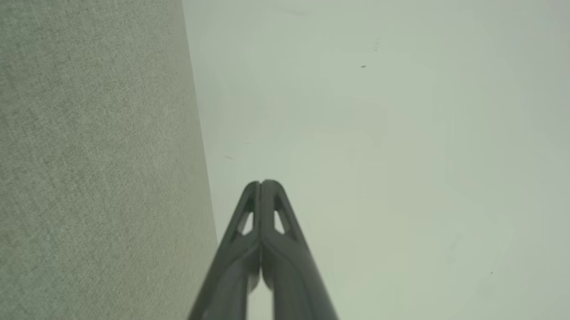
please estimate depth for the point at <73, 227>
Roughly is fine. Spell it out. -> one hundred eighty-five millimetres
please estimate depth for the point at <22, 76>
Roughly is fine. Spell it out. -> one hundred fifty-three millimetres
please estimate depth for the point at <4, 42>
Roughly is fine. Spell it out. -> one hundred forty-three millimetres
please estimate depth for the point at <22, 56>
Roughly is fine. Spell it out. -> one hundred fifty-four millimetres
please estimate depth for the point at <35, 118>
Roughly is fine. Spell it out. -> one hundred sixty millimetres
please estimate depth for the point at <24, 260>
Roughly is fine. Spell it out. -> one hundred forty-nine millimetres
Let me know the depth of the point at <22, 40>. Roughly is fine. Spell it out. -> one hundred fifty-four millimetres
